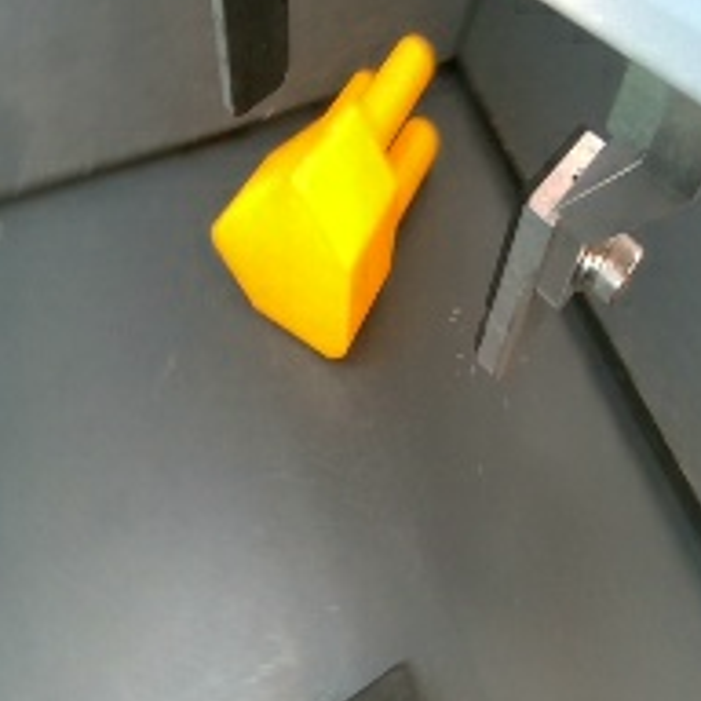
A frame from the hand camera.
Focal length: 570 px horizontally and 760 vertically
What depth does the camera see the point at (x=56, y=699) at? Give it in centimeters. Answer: 18.9 centimeters
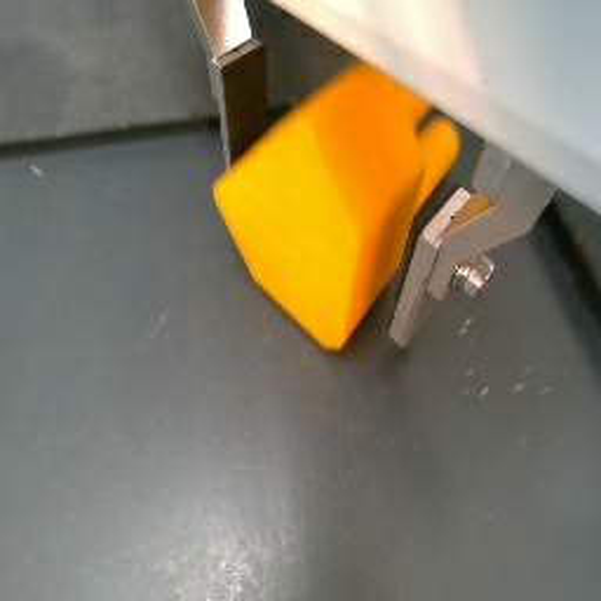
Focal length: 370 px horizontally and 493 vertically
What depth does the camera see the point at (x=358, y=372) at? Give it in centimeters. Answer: 13.9 centimeters
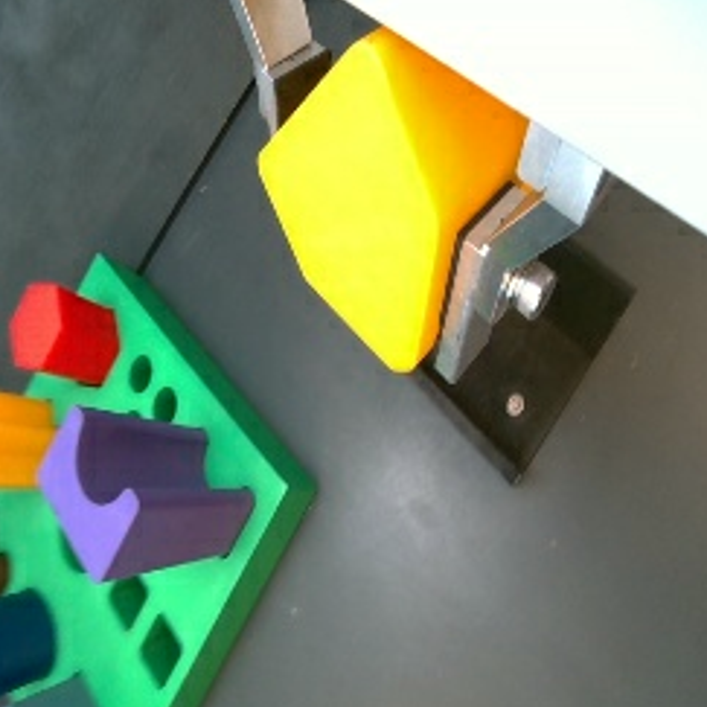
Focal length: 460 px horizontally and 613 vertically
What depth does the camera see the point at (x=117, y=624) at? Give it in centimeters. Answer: 31.0 centimeters
